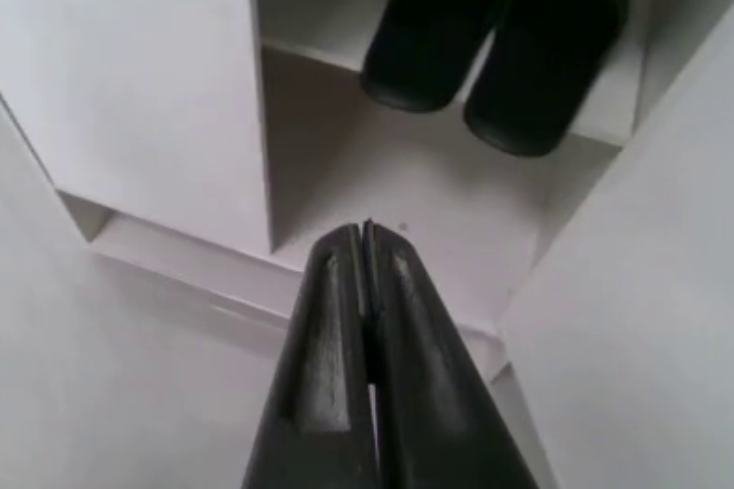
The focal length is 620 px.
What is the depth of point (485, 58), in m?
0.521
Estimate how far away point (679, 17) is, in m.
0.460
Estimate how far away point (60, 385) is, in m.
0.810
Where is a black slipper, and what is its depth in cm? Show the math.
Location: (558, 28)
Opposite edges: (499, 26), (596, 74)
Apparent span = √((596 - 499)² + (74 - 26)²) = 108 px
Real span ≈ 8.9 cm
Distance from the camera = focal length · real span / apparent span = 620 · 8.9 / 108 = 51.1 cm
